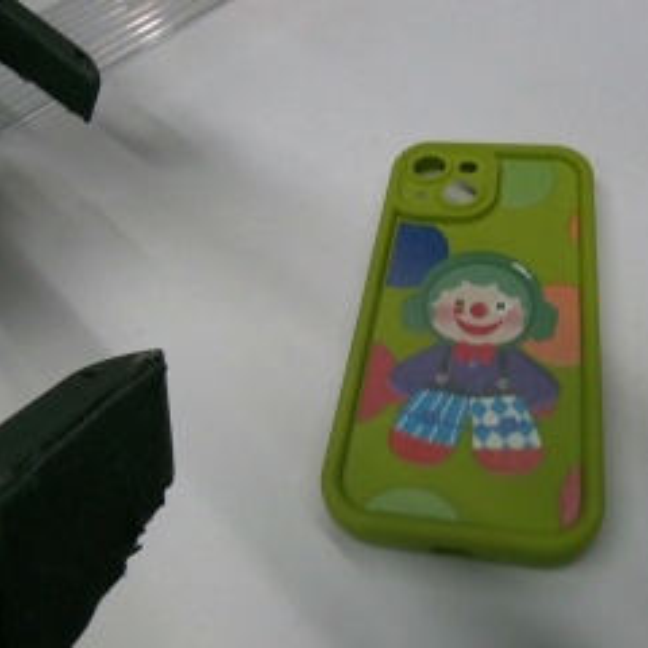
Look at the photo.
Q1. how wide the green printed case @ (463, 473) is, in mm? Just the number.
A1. 74

